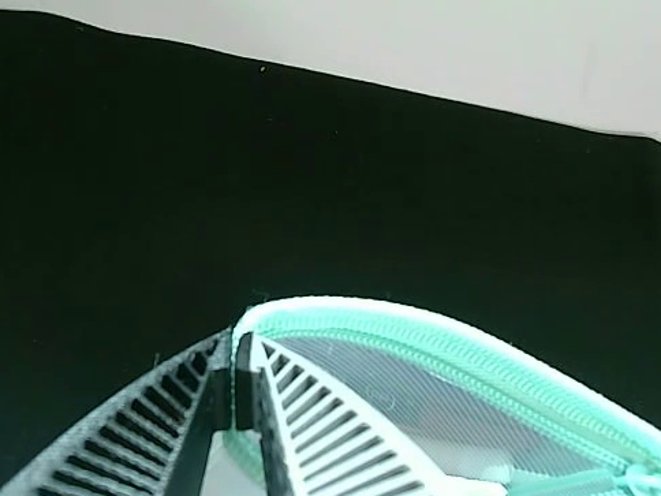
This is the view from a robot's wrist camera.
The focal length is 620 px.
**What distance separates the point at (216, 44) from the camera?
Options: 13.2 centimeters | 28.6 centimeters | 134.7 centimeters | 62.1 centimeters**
28.6 centimeters

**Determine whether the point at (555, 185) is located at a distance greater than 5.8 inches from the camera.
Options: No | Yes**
Yes

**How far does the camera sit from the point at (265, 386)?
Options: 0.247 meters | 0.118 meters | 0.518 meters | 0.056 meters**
0.118 meters

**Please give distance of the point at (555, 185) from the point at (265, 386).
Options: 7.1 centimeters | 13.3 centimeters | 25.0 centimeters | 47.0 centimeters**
25.0 centimeters

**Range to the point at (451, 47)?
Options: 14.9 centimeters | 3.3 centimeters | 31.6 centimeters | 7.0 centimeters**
31.6 centimeters

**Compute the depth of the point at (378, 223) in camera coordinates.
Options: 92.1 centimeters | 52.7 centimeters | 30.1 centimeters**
30.1 centimeters

